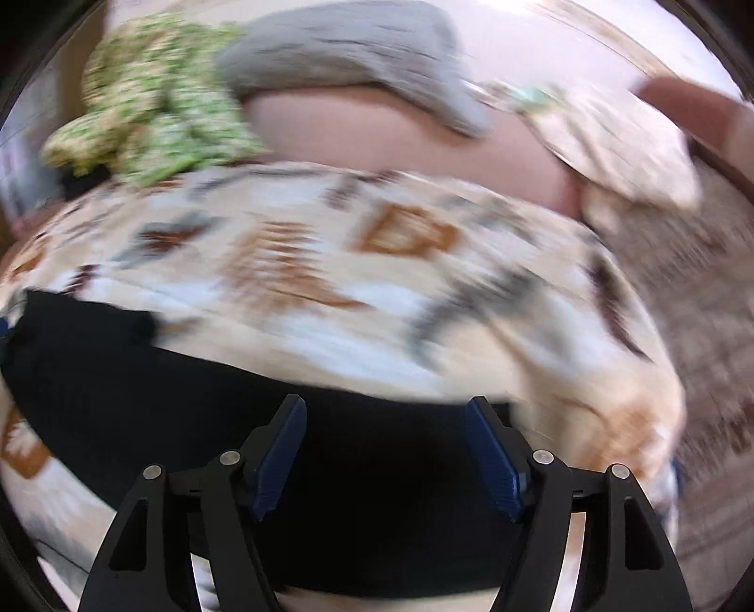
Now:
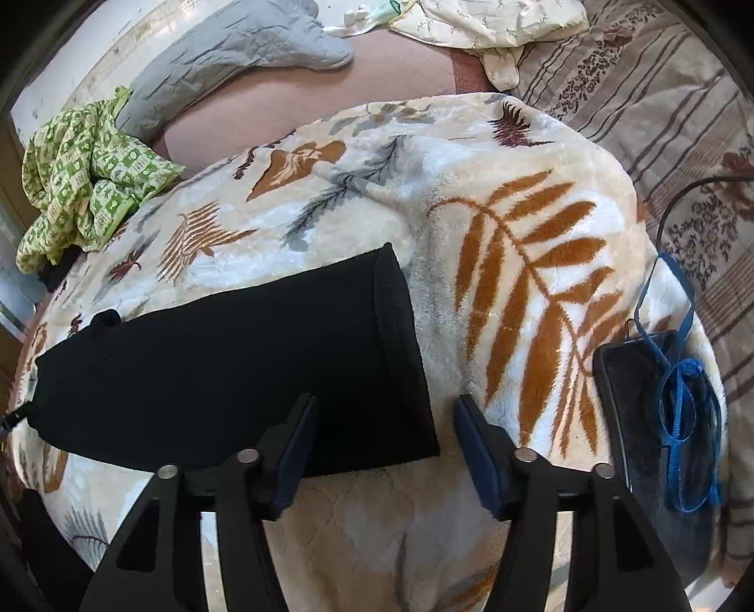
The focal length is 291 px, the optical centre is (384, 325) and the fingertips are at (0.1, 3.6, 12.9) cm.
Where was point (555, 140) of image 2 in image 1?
[653, 356]
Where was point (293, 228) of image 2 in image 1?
[413, 330]
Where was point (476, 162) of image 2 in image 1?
[616, 381]
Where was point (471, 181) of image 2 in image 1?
[607, 398]
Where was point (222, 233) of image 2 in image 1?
[321, 285]
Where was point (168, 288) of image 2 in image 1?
[236, 322]
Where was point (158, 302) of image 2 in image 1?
[224, 338]
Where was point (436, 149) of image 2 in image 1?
[581, 334]
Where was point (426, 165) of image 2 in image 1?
[573, 350]
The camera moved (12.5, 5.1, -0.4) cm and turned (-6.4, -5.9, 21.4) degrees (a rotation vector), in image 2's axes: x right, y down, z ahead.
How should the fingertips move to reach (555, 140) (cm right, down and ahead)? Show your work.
Match in image 1: (653, 356)
Lens distortion: too large to triangulate
Estimated depth: about 15.1 cm
Right of the camera: about 12.4 cm
Down from the camera: about -13.4 cm
From the fingertips = (right, down, depth) - fingertips = (12.4, -13.4, 15.1) - (0.1, 3.6, 12.9) = (12.3, -17.0, 2.2) cm
Between the fingers? no
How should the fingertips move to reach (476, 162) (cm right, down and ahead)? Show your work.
Match in image 1: (616, 381)
Lens distortion: too large to triangulate
Estimated depth: about 14.4 cm
Right of the camera: about 5.3 cm
Down from the camera: about -9.5 cm
From the fingertips = (right, down, depth) - fingertips = (5.3, -9.5, 14.4) - (0.1, 3.6, 12.9) = (5.2, -13.1, 1.5) cm
Between the fingers? no
